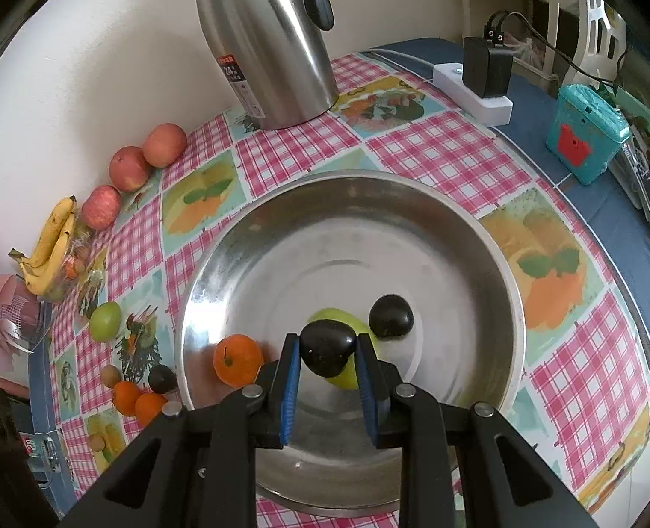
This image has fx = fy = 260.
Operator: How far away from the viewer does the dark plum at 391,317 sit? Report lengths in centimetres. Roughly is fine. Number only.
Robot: 15
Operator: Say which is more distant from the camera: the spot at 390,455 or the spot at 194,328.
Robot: spot at 194,328
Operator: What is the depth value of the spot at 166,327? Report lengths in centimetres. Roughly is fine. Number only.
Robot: 22
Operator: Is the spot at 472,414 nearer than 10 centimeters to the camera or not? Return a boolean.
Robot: true
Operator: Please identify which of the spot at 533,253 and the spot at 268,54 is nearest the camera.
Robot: spot at 533,253
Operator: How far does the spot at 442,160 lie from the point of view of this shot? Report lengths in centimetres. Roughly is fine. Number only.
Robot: 22
